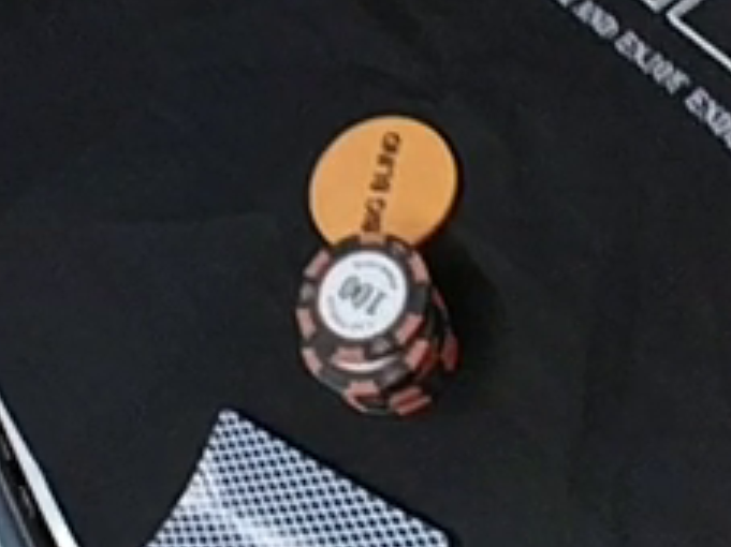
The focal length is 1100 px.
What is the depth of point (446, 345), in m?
0.314
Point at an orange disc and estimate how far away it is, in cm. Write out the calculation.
Position in the image: (388, 175)
Edge pixels: (313, 180), (458, 180)
Size in the image = 458 - 313 = 145 px
Real size ≈ 4.9 cm
Depth = focal length · real size / size in the image = 1100 · 4.9 / 145 = 37.2 cm
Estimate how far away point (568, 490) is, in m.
0.296
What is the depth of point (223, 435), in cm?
32.5
